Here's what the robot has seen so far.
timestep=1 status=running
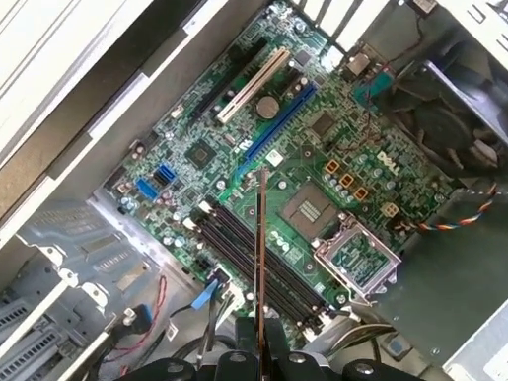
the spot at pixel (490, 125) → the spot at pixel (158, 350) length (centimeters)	33.0
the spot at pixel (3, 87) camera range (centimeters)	36.0
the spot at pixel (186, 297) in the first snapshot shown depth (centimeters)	37.1
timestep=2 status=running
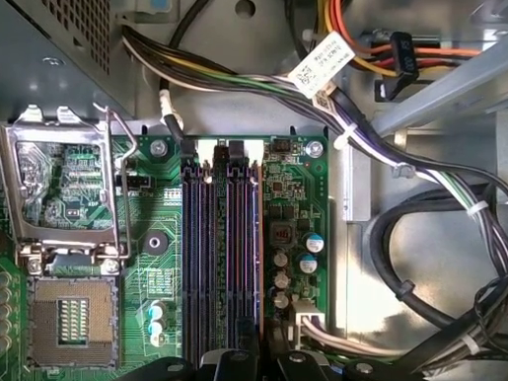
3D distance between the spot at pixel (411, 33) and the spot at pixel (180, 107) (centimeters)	11.4
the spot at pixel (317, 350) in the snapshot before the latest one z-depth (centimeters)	37.6
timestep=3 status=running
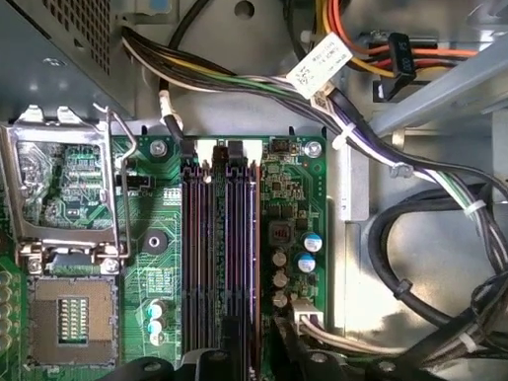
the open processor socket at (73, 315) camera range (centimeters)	17.5
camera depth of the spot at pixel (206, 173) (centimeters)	17.1
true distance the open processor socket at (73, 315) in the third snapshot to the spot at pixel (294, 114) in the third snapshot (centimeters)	14.3
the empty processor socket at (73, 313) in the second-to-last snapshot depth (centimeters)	17.3
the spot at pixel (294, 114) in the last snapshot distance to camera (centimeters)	19.6
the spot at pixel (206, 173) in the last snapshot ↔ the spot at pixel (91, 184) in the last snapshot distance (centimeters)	5.6
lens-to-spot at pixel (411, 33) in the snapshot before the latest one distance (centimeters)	18.9
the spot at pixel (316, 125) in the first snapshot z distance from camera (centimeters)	36.8
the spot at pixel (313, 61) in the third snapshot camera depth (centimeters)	15.8
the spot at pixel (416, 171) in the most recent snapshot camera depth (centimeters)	16.5
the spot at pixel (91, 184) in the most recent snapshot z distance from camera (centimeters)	17.9
